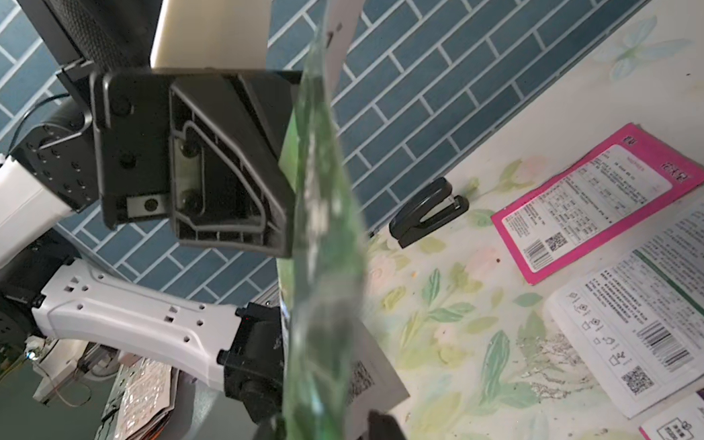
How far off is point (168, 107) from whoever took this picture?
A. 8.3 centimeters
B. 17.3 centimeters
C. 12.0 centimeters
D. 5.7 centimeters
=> B. 17.3 centimeters
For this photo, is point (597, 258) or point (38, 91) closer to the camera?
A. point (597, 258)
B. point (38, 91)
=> A. point (597, 258)
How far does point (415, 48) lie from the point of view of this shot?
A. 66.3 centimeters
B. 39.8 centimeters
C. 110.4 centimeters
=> A. 66.3 centimeters
